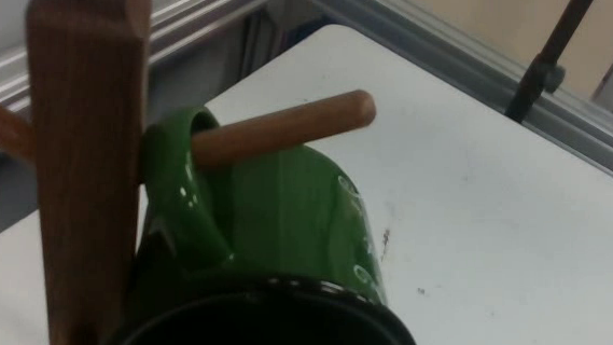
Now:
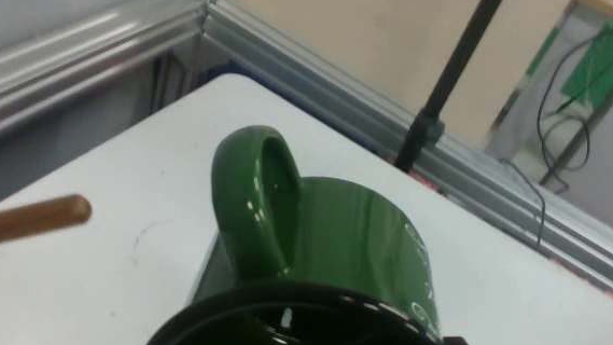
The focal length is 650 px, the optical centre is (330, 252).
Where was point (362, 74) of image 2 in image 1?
[462, 24]
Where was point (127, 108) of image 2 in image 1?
[218, 69]
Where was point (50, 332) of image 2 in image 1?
hidden
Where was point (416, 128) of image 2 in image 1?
[531, 76]
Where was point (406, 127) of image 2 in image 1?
[516, 79]
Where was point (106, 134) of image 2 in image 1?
[197, 96]
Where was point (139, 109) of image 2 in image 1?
[228, 70]
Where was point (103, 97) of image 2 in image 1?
[197, 57]
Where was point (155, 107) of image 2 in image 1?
[243, 68]
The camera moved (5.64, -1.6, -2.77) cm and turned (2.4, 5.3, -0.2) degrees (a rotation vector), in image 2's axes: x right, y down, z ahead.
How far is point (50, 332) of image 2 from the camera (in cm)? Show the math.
In image 1: hidden, so can't triangulate
Estimated depth ~ 50.2 cm
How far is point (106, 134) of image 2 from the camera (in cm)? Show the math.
In image 1: (197, 96)
Lens distortion: small
Without the rotation = (197, 96) rotated by (-2.4, -5.3, 0.2) degrees = (135, 121)
Disparity in x = 135 - 106 = 29 px
Pixels from centre = 135 - 330 = -195 px
Depth = (focal length * move right - pixels from centre * move ahead) / disparity = (650 * 5.64 - (-195) * (-2.77)) / 29 = (3666 - 540.15) / 29 = 3125.85 / 29 = 107.8 cm
